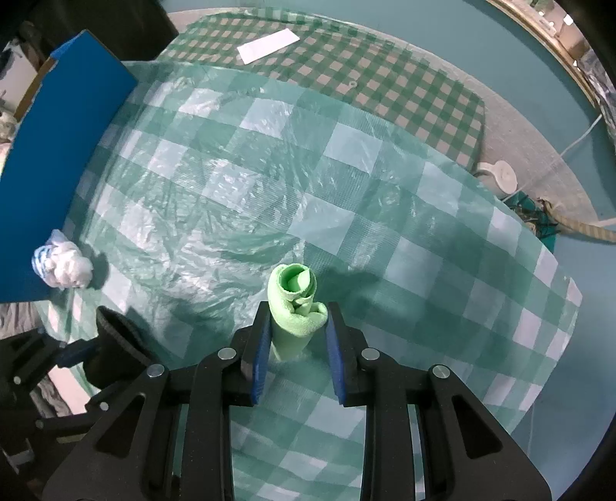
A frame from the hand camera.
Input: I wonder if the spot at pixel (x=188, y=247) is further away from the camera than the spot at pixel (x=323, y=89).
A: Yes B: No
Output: B
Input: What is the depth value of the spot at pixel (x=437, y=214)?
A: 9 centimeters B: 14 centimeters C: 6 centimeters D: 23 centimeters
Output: B
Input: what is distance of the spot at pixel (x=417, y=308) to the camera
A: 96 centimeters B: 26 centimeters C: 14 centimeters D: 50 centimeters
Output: C
